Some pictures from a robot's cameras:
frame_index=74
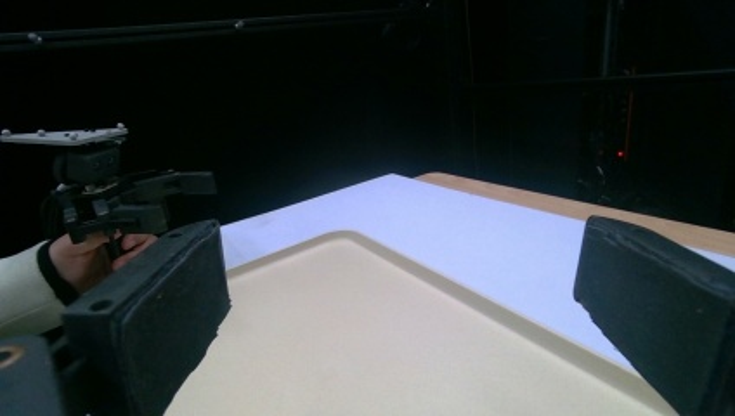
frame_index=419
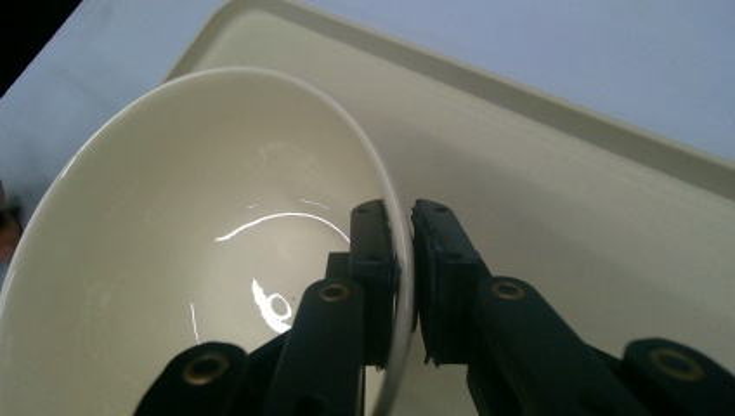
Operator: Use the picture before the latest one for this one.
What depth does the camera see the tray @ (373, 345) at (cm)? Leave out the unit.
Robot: 27.6
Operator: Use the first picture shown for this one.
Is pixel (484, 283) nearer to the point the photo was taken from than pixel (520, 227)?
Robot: yes
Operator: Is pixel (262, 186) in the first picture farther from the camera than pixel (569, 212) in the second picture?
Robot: yes
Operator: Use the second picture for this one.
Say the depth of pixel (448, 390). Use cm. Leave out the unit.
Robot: 15.2
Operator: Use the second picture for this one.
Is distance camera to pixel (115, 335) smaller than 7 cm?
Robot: no
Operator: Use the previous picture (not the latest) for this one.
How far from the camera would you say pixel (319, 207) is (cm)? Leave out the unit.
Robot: 58.6
